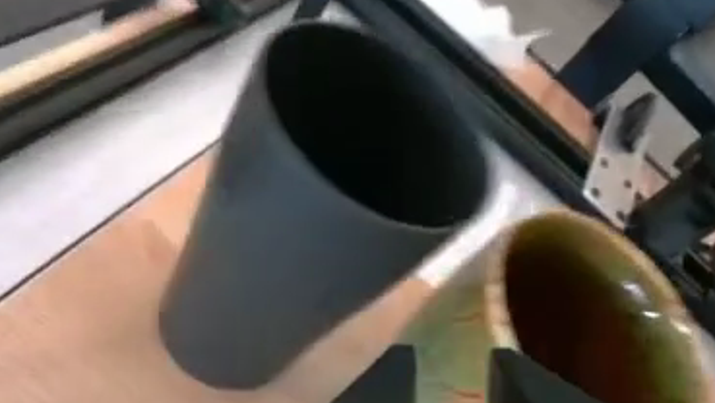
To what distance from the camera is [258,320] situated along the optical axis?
21.9 cm

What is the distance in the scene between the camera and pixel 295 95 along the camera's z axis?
0.691 ft

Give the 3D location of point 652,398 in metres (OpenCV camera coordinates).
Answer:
(0.112, 0.074, 0.224)

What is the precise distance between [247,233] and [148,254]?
0.375 feet

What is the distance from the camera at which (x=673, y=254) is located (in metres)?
0.511

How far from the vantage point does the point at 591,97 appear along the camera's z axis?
0.850 m

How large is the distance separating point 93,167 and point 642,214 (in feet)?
1.383

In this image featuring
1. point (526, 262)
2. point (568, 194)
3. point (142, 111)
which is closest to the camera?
point (526, 262)

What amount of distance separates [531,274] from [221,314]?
4.84 inches

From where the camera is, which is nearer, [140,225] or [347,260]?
[347,260]

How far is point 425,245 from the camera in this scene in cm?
17.6

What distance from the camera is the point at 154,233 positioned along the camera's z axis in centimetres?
29.4

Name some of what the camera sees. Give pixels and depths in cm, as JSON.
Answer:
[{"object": "black cup", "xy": [316, 200], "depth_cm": 16.7}]

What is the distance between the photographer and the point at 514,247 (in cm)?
22.7

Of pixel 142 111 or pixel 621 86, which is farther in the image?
pixel 621 86

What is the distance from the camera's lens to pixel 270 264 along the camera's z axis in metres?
0.193

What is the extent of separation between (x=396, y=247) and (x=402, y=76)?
0.221 ft

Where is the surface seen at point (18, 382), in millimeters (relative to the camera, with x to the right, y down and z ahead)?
(-124, 67, 231)
